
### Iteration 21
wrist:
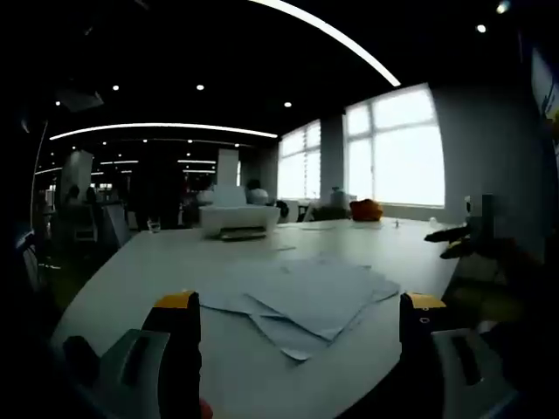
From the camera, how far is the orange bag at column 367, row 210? The camera is separated from the orange bag at column 367, row 210 by 1.67 m.

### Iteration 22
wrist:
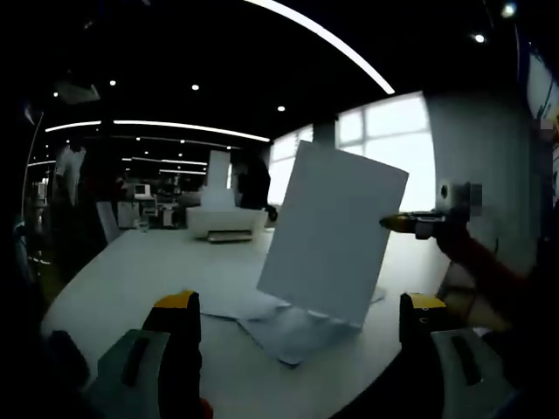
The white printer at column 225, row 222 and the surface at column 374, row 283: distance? As the crow flies, the white printer at column 225, row 222 to the surface at column 374, row 283 is 0.79 m.
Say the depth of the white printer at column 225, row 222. The range from the camera to the white printer at column 225, row 222 is 0.89 m.
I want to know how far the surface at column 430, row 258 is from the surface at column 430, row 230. A straight line from the surface at column 430, row 258 to the surface at column 430, row 230 would be 0.53 m long.
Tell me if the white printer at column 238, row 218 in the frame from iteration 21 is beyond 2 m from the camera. no
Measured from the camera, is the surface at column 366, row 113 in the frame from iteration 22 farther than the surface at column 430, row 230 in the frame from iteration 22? yes

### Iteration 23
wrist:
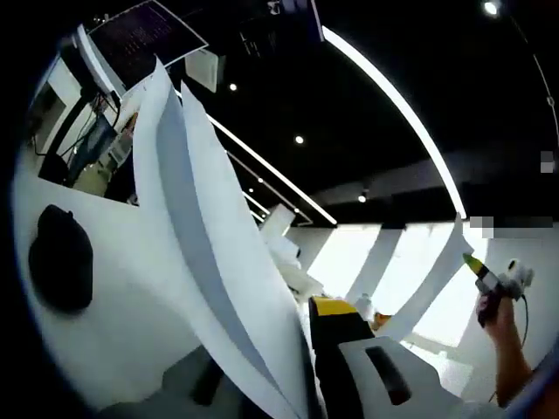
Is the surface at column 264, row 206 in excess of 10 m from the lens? no

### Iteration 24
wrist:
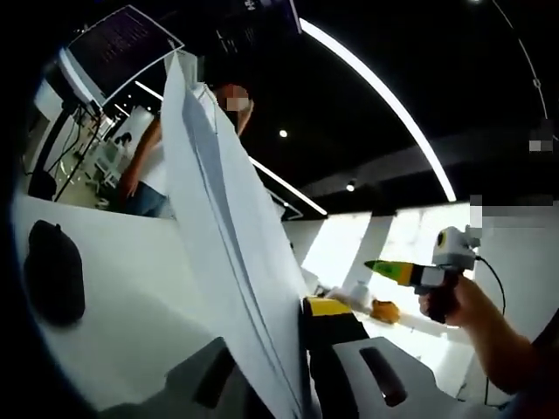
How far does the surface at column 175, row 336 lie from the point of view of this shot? The distance between the lens and the surface at column 175, row 336 is 0.12 m.
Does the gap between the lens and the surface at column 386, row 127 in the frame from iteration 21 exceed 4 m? no
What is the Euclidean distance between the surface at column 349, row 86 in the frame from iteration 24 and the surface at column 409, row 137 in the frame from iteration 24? The real-world distance between the surface at column 349, row 86 in the frame from iteration 24 and the surface at column 409, row 137 in the frame from iteration 24 is approximately 0.99 m.
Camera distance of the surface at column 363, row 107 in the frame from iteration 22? From the lens, the surface at column 363, row 107 in the frame from iteration 22 is about 2.68 m away.
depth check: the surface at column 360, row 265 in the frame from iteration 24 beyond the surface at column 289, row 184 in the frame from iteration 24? no
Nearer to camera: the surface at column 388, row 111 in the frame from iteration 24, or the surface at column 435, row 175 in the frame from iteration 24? Comparing how far the surface at column 388, row 111 in the frame from iteration 24 and the surface at column 435, row 175 in the frame from iteration 24 are from the camera, the nearer is the surface at column 388, row 111 in the frame from iteration 24.
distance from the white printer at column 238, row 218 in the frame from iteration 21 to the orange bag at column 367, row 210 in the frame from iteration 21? From the white printer at column 238, row 218 in the frame from iteration 21 to the orange bag at column 367, row 210 in the frame from iteration 21 it is 1.24 m.
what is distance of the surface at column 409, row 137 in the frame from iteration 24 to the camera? The surface at column 409, row 137 in the frame from iteration 24 has a depth from the camera of 1.91 m.
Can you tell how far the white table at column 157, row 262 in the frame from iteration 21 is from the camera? The camera's distance to the white table at column 157, row 262 in the frame from iteration 21 comes out to 0.44 m.
